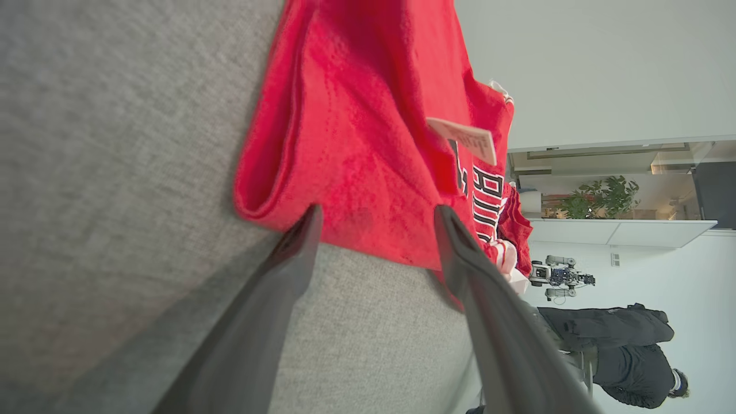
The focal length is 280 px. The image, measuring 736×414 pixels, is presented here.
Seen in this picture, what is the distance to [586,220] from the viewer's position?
262.0 cm

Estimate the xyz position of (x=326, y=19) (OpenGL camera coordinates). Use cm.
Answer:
(-1.3, 5.8, -9.0)

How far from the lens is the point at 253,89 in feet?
0.252

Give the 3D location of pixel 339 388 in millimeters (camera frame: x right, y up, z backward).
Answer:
(-13, -87, -127)

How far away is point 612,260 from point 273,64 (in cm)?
356.0

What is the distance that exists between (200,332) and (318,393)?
0.067 meters

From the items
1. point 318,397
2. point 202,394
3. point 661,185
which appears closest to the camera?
point 202,394

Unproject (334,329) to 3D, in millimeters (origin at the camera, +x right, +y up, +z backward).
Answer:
(-14, -55, -116)

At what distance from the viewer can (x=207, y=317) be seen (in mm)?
74

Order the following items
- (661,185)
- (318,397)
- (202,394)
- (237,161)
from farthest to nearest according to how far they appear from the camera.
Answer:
(661,185)
(318,397)
(237,161)
(202,394)

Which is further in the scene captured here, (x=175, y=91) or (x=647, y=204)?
(x=647, y=204)

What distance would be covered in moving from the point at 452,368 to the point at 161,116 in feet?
1.055

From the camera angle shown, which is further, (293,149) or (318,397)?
(318,397)

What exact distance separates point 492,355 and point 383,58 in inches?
3.98

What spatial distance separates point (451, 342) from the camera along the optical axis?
0.853ft

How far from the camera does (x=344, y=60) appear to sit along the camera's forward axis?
9.7 cm

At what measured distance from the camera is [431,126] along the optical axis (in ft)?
0.414

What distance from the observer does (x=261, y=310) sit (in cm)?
6.5

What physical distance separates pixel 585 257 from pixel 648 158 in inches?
51.35

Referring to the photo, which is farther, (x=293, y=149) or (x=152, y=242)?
(x=293, y=149)

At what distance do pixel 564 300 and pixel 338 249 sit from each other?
318.4 centimetres

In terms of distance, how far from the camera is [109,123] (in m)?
0.053

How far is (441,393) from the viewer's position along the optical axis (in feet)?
0.874
